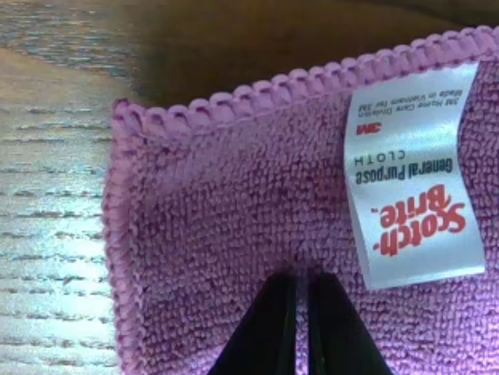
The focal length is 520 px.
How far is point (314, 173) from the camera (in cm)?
8.9
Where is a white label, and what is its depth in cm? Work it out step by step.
Location: (413, 218)
Edge pixels: (409, 76), (416, 282)
Size in pixels = √((416 - 409)² + (282 - 76)²) = 206 px
True size ≈ 3.6 cm
Distance = focal length × true size / size in pixels = 520 × 3.6 / 206 = 9.1 cm
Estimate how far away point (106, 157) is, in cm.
9.0
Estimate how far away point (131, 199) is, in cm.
8.5
